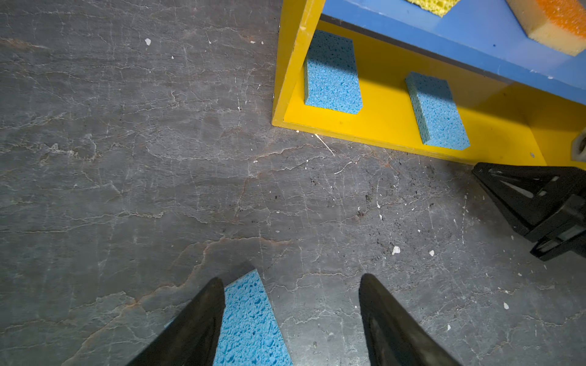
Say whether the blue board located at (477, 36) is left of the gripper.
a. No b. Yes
a.

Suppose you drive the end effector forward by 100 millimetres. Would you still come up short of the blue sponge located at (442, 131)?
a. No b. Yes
b.

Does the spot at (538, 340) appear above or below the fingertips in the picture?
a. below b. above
a.

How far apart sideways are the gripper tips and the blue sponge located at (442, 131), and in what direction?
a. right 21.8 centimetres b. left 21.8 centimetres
a.

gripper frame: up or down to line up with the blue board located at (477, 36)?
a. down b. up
b.

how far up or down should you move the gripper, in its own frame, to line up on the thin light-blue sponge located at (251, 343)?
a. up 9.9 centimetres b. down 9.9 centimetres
b.

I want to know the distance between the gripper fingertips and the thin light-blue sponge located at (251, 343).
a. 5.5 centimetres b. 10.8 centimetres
b.

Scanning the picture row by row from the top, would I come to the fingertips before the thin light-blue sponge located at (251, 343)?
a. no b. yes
b.

